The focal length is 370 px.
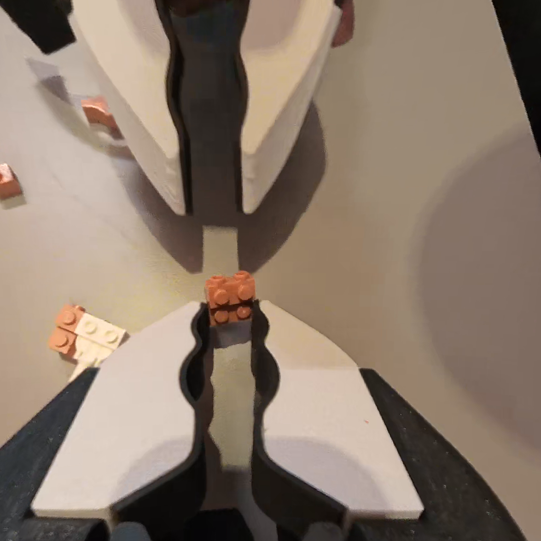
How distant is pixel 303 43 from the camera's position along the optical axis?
11.2 centimetres

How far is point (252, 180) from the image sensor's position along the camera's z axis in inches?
4.79

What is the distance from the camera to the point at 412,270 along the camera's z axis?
17.7 centimetres

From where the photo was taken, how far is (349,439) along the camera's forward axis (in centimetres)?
7.2

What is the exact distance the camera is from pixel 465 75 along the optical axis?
0.225 meters

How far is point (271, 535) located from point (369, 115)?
194 millimetres

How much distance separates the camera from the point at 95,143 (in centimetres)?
16.9

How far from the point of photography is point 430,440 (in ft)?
0.241

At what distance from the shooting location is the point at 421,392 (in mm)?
156

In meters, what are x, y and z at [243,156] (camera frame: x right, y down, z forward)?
(-0.009, -0.032, 0.117)

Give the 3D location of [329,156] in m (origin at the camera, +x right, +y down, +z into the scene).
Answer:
(0.026, -0.050, 0.190)

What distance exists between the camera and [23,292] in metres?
0.138

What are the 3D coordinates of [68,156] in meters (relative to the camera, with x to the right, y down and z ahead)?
(-0.088, -0.047, 0.164)
